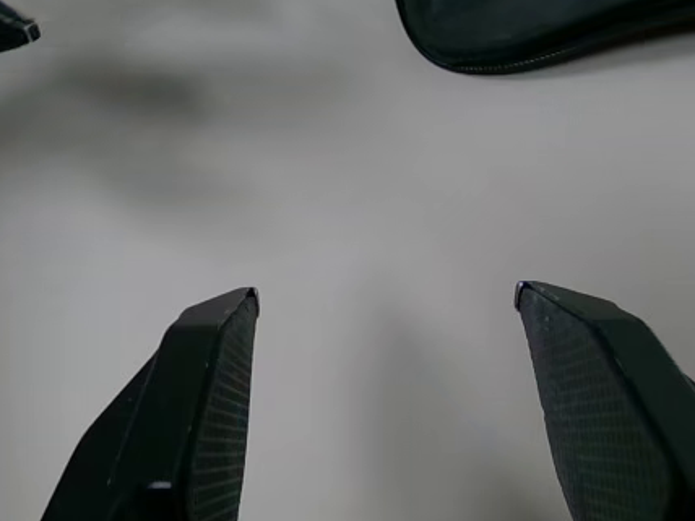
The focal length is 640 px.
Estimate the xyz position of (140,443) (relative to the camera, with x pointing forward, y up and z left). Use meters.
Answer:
(0.064, -0.018, 0.021)

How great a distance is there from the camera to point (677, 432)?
6.4 cm

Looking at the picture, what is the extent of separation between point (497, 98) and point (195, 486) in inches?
7.20

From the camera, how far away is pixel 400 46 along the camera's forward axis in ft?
0.800

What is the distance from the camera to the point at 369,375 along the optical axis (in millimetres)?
145

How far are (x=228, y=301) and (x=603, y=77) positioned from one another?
0.166 metres

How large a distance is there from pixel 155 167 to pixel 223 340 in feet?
0.550

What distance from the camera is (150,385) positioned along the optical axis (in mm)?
70

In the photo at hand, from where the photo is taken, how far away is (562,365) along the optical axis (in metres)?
0.087

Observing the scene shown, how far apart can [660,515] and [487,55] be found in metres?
0.184

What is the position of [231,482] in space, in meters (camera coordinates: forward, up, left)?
(0.078, -0.027, 0.014)

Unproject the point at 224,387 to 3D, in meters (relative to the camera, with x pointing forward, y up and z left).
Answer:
(0.076, -0.015, 0.015)

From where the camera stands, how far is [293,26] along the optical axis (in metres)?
0.266

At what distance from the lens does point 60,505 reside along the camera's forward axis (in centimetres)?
6.0

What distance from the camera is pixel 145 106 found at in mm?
253

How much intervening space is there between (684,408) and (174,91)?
0.231 metres

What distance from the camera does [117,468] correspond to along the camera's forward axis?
6.2 centimetres

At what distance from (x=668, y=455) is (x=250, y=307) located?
0.060 meters
